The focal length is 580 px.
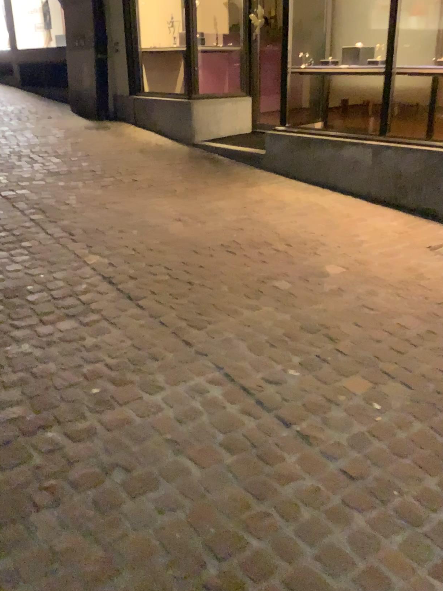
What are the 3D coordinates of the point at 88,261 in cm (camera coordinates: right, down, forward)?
(-75, -19, 326)

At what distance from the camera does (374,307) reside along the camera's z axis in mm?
2868

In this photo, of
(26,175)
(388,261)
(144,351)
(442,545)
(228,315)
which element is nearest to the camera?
(442,545)

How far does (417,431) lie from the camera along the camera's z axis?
6.67 ft

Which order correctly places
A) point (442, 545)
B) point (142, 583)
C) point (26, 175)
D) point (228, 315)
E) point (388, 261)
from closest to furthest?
point (142, 583)
point (442, 545)
point (228, 315)
point (388, 261)
point (26, 175)

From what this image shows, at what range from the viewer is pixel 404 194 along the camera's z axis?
4334mm

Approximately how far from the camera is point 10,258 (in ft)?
10.7

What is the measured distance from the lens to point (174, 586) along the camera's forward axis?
4.75ft

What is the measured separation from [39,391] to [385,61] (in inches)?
141

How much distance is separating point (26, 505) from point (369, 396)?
1.27 m

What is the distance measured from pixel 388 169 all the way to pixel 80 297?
269cm

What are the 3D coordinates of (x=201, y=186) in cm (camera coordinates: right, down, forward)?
(-16, -89, 471)

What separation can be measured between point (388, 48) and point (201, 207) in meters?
1.81

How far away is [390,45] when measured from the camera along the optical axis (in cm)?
427

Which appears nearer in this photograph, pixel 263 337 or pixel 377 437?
pixel 377 437

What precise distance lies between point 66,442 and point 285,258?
1881 millimetres

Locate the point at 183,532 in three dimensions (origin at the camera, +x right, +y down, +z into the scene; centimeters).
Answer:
(-11, 66, 160)

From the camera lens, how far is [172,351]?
8.06 ft

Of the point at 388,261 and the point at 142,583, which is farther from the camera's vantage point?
the point at 388,261

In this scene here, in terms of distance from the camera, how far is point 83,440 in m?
1.92

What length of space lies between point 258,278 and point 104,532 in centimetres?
180

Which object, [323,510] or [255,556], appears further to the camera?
[323,510]

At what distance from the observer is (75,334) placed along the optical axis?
8.30 feet
